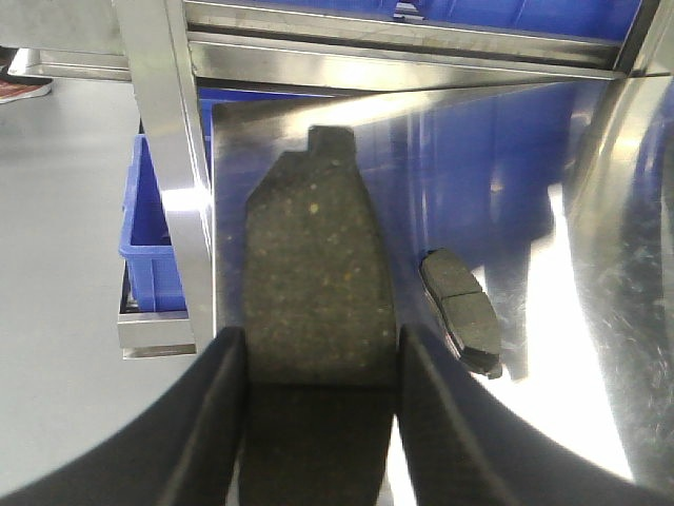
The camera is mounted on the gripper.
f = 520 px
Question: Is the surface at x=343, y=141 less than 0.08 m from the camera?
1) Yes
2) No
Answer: 2)

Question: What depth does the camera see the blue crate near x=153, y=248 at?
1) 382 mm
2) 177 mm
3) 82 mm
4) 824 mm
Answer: 4)

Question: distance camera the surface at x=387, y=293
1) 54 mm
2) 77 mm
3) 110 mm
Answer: 3)

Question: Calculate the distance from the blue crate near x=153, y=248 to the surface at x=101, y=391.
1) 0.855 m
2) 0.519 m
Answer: 2)

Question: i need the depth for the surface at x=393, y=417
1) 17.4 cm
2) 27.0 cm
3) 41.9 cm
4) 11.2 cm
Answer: 4)

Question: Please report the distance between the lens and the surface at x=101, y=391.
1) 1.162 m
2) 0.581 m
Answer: 1)

